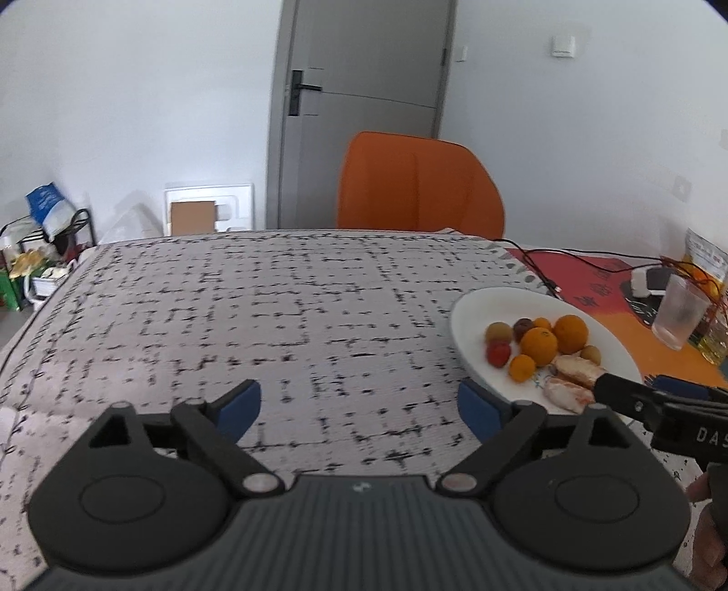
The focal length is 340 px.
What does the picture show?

A gripper with two dark jaws is held over a table with a patterned white cloth, with a white plate of fruit on the right and an orange chair and a grey door behind.

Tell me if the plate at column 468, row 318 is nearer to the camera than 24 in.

Yes.

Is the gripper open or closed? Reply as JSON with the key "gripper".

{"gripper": "open"}

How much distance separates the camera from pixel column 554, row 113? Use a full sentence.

The distance between the lens and pixel column 554, row 113 is 35 in.

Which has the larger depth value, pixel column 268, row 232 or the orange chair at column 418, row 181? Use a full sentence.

Comparing the orange chair at column 418, row 181 and pixel column 268, row 232, the more distant object is the orange chair at column 418, row 181.

